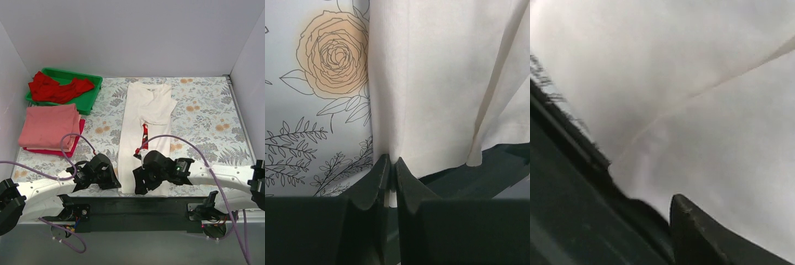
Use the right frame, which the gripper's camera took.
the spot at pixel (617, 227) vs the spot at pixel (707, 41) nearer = spot at pixel (707, 41)
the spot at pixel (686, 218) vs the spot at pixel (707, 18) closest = spot at pixel (686, 218)
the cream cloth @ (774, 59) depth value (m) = 0.157
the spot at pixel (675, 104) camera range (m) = 0.174
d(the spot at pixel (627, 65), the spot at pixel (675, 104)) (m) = 0.025
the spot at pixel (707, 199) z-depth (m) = 0.183
